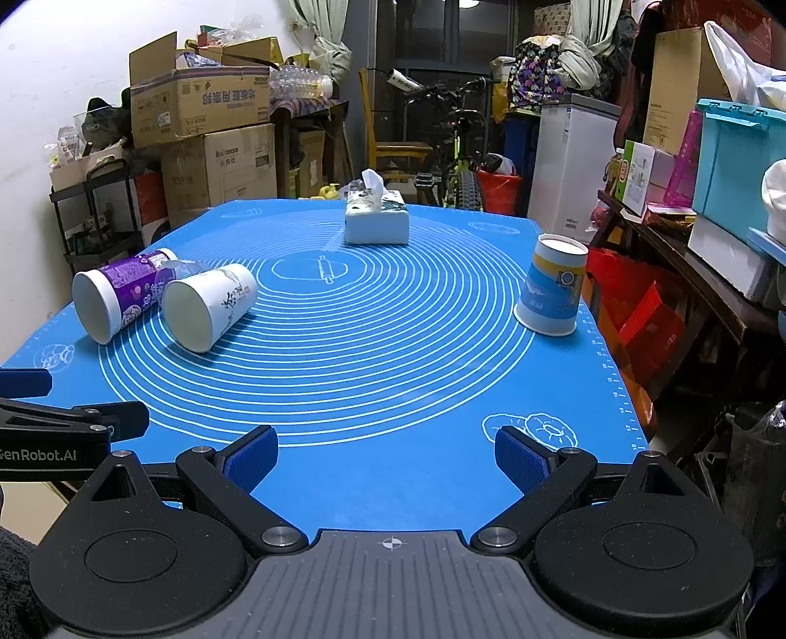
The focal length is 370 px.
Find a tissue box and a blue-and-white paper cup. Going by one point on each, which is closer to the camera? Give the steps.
Tissue box: at (367, 225), depth ~ 48.2 cm
Blue-and-white paper cup: at (547, 307), depth ~ 32.0 cm
Depths: 32.0 < 48.2
Closer: blue-and-white paper cup
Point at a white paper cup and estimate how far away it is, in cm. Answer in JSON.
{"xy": [200, 304], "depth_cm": 26.4}
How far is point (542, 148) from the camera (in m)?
1.593
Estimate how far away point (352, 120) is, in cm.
194.7
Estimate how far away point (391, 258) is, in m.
0.463
